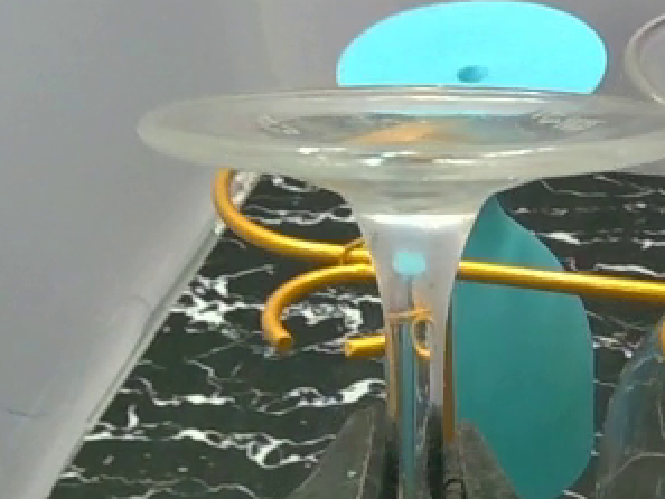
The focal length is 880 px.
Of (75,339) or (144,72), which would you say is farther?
(144,72)

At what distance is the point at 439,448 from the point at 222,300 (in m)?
0.617

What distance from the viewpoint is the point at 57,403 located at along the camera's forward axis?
2.040ft

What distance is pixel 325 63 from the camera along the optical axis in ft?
2.983

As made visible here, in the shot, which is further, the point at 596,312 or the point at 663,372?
the point at 596,312

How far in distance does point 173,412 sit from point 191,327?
0.093 meters

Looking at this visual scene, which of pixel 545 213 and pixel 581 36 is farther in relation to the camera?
pixel 545 213

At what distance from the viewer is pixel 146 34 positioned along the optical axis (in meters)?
0.724

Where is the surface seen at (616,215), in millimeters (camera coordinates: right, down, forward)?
(248, -29, 751)

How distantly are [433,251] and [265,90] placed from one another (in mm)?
839

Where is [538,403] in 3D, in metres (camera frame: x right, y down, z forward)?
(0.072, 0.054, 0.298)

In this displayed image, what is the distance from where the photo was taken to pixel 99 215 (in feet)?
2.214

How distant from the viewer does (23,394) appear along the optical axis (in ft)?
1.950

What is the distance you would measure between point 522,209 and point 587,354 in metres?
0.471

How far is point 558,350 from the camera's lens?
0.971 feet

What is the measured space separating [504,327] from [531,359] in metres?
0.017

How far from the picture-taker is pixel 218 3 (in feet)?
2.700

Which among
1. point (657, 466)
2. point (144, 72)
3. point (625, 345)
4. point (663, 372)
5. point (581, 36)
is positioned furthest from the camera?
point (144, 72)

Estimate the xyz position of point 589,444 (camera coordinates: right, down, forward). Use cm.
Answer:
(10.1, 7.6, 33.2)

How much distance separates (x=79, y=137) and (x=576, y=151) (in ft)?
1.923

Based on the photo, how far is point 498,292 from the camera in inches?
10.95

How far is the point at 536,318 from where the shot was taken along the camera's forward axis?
286mm

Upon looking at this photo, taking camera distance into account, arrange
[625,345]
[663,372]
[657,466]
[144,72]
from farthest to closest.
[144,72] > [625,345] > [657,466] > [663,372]
